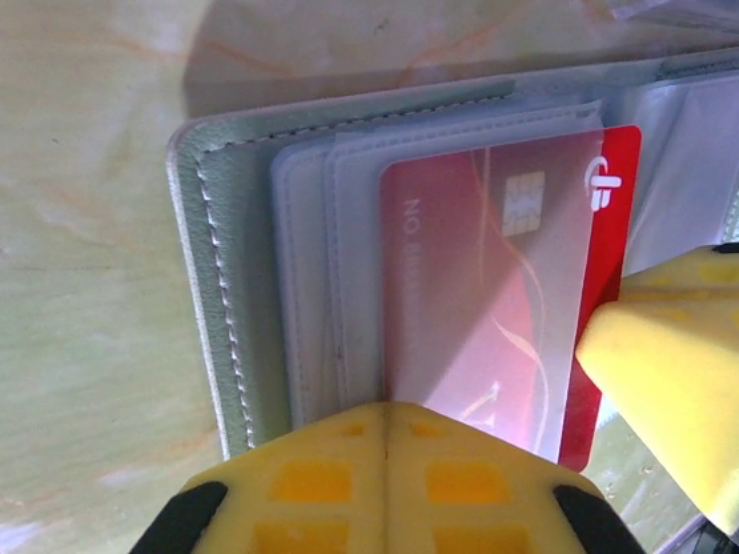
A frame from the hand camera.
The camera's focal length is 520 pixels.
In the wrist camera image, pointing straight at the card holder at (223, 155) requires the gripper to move up.
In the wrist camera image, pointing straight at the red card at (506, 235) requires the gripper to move up.
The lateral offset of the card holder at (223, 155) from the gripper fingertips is 21 millimeters left.
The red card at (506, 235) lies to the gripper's right.
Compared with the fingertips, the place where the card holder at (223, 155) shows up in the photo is higher.
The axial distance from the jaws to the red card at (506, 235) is 10 millimeters.
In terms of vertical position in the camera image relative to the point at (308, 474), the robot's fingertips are further up.
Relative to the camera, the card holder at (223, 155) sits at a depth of 66 millimeters.
